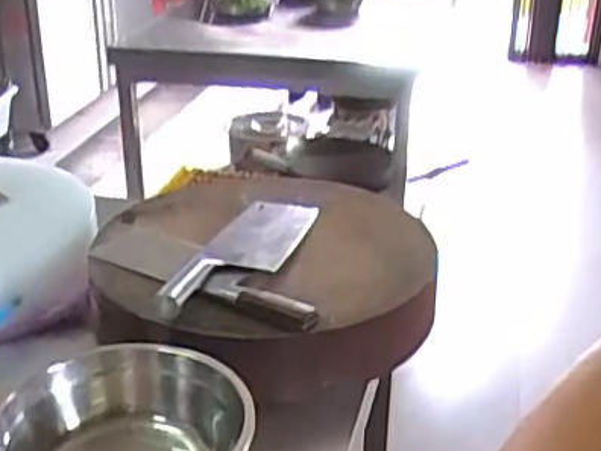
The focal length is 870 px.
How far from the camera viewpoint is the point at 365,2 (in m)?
2.477

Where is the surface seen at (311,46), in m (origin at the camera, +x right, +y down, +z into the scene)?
(0.026, -0.430, 2.126)

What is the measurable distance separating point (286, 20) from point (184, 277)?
5.132ft

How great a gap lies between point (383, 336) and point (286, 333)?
0.105 m

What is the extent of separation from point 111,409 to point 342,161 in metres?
1.598

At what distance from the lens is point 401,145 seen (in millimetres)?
2682

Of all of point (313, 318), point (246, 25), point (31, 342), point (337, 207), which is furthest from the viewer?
point (246, 25)

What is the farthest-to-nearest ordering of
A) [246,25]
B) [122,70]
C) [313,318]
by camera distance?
[122,70] → [246,25] → [313,318]

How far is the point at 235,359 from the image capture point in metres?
0.866

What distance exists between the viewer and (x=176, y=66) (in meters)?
2.291

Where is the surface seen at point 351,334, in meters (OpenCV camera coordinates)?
(0.051, 0.110, 0.880)

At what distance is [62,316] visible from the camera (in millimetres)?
983

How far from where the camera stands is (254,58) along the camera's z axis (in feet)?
7.324

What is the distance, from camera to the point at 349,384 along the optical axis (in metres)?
0.903

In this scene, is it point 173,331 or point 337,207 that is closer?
point 173,331

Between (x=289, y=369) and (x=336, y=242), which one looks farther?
(x=336, y=242)

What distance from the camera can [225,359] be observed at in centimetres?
86.7

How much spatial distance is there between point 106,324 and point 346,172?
156.8 centimetres

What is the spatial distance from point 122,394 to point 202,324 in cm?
11.3

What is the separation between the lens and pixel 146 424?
2.714ft

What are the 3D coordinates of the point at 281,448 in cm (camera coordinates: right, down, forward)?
(-2.0, 23.3, 90.4)

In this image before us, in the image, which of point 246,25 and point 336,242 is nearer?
point 336,242

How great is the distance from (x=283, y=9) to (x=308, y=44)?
25.2cm
